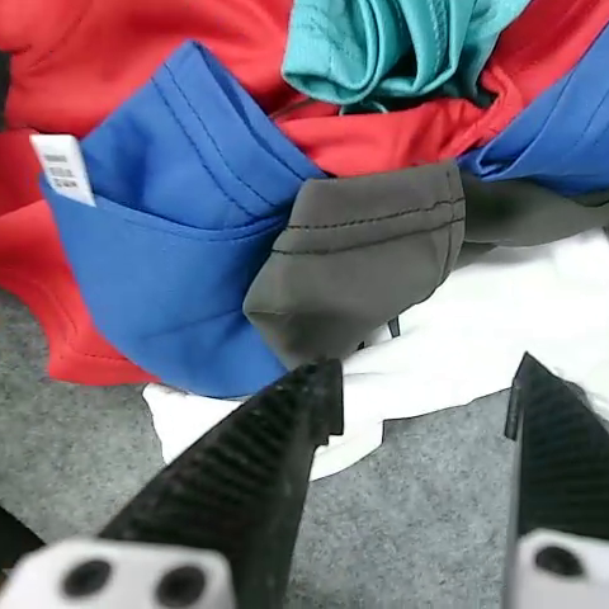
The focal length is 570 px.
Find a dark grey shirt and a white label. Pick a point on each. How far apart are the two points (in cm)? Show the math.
Dark grey shirt: pixel (359, 253), depth: about 15.1 cm
White label: pixel (60, 165), depth: about 15.2 cm
Gap in the image plane: about 8.2 cm
Depth gap = 15.2 - 15.1 = 0.1 cm
Distance = sqrt(gap in the image plane^2 + depth gap^2) = sqrt(8.2^2 + 0.1^2) = 8.2 cm
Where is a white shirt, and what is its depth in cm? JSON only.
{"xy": [550, 319], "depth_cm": 26.1}
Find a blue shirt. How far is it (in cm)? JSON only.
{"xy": [169, 240], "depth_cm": 15.8}
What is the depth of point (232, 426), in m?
0.11
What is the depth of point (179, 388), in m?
0.22
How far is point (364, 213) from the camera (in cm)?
14.6
